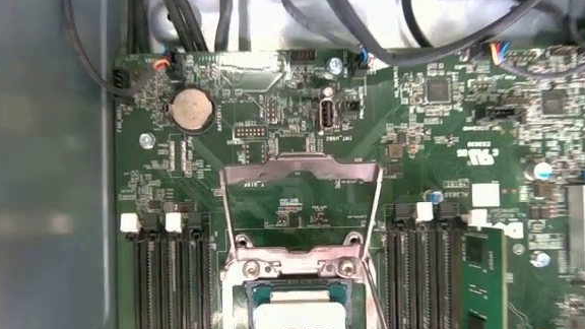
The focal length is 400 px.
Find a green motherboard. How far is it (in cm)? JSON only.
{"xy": [475, 149], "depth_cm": 20.0}
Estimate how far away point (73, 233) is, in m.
0.17
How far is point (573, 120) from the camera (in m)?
0.20
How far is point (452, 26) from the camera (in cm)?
21.5
